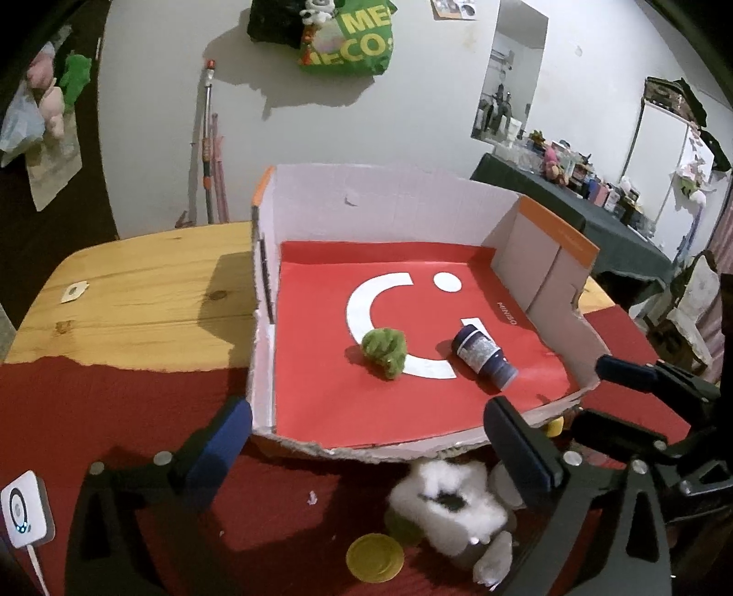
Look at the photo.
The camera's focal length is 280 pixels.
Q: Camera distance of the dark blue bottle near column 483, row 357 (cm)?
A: 20.1
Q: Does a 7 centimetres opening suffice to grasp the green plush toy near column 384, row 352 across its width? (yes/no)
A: yes
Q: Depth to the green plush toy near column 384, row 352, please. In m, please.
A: 0.196
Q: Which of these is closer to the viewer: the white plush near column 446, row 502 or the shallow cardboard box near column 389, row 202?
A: white plush
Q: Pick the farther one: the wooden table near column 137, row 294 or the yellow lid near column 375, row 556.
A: wooden table
